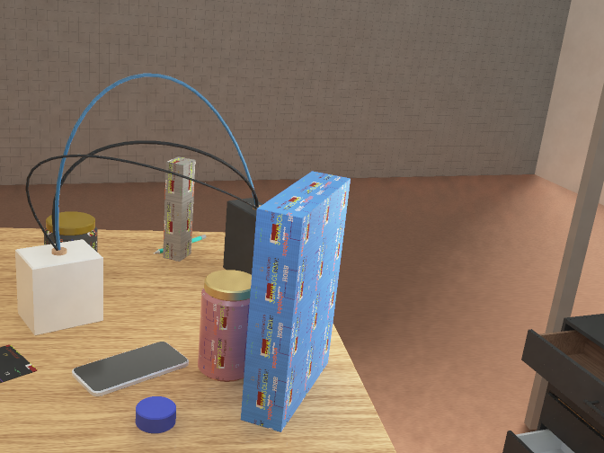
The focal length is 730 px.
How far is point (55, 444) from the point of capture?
84.3 cm

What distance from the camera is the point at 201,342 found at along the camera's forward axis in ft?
3.27

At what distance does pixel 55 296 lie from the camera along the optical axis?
1064 mm

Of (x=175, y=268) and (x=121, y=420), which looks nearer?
(x=121, y=420)

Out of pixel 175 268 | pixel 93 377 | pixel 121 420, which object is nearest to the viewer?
pixel 121 420

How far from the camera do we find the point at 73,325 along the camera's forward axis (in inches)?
43.23

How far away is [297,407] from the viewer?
95.6 centimetres

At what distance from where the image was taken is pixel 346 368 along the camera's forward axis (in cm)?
106.5

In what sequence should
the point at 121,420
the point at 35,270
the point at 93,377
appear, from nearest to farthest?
the point at 121,420
the point at 93,377
the point at 35,270

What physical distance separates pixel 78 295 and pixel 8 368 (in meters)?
0.15

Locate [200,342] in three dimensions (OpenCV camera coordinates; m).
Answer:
(-0.139, 0.160, 0.998)

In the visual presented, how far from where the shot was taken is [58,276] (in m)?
1.06

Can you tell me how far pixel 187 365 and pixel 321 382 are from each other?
0.19m

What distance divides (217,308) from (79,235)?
36.5 centimetres

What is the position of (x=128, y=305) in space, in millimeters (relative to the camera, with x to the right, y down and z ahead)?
(-283, 129, 1187)

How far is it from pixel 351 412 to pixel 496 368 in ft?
6.39

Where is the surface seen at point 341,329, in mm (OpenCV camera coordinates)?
(158, 416, 2949)

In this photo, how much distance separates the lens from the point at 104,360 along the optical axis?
100.7 centimetres

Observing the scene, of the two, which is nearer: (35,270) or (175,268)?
(35,270)

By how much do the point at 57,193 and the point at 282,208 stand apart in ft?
1.33

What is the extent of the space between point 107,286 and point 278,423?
0.48 meters

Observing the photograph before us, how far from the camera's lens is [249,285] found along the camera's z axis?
0.98m
